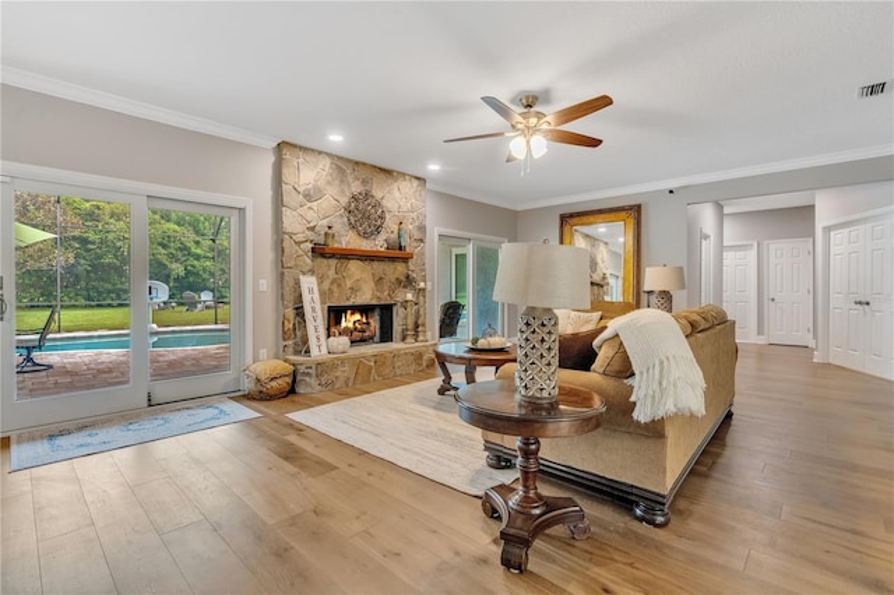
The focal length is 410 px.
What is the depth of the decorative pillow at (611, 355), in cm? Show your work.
Endpoints: (616, 335), (616, 378)
Real size ≈ 21.3 cm
Size in pixels = 378 - 335 = 43 px
Distance = focal length × real size / size in pixels = 410 × 21.3 / 43 = 203.1 cm
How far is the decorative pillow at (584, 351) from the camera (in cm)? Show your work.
Endpoints: (559, 367), (604, 328)
Real size ≈ 34.2 cm
Size in pixels = √((604 - 559)² + (367 - 328)²) = 60 px
Distance = focal length × real size / size in pixels = 410 × 34.2 / 60 = 233.7 cm
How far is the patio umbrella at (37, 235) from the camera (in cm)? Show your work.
Endpoints: (14, 225), (55, 238)
Real size ≈ 33.8 cm
Size in pixels = √((55 - 14)² + (238 - 225)²) = 43 px
Distance = focal length × real size / size in pixels = 410 × 33.8 / 43 = 322.3 cm
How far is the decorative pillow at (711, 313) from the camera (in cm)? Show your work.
Endpoints: (699, 314), (728, 314)
Real size ≈ 22.2 cm
Size in pixels = 728 - 699 = 29 px
Distance = focal length × real size / size in pixels = 410 × 22.2 / 29 = 313.9 cm
